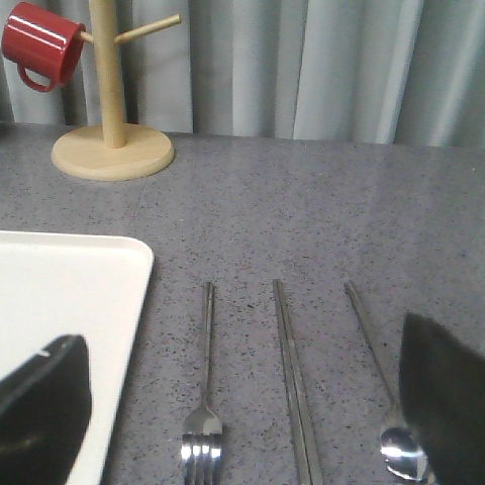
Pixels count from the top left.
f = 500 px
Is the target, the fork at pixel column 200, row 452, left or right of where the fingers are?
Left
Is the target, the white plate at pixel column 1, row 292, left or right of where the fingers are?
Left
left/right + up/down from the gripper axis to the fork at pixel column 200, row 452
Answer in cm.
2.7 cm to the left; 15.6 cm down
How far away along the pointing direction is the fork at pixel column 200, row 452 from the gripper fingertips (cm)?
Approx. 13.4 cm
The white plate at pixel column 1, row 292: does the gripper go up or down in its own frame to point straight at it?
Down
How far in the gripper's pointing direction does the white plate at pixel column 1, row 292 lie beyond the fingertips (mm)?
Approx. 266 mm
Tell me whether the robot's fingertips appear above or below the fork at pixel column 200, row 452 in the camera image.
Above
